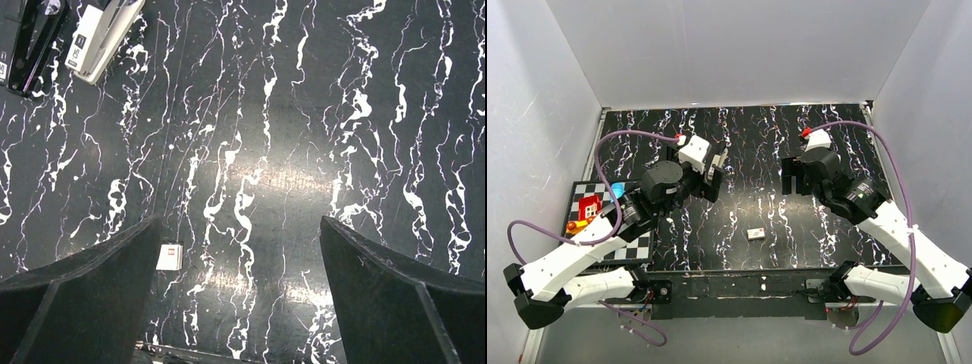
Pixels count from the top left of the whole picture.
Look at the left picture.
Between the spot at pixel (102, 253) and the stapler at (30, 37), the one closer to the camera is the spot at pixel (102, 253).
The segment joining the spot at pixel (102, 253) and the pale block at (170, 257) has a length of 11.3 inches.
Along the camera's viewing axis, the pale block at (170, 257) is 14.6 inches out.
